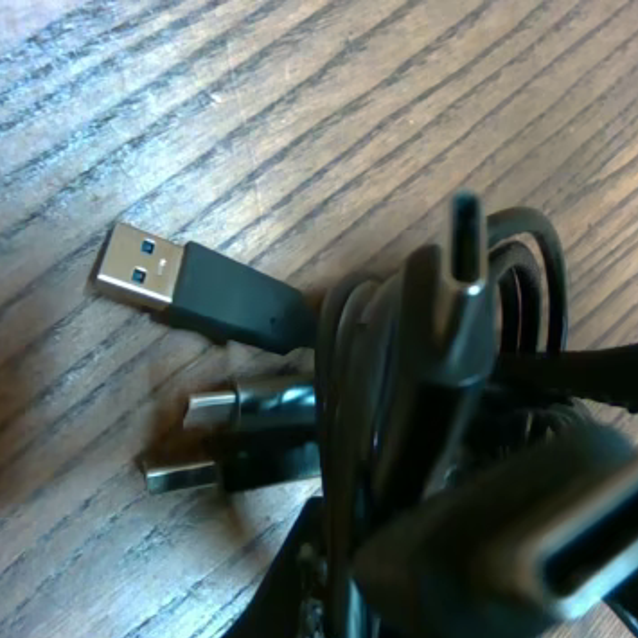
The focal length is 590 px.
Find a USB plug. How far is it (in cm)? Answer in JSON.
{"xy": [212, 297], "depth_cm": 11.1}
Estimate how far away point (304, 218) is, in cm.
12.5
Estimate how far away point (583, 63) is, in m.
0.17
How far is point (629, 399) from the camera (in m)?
0.11
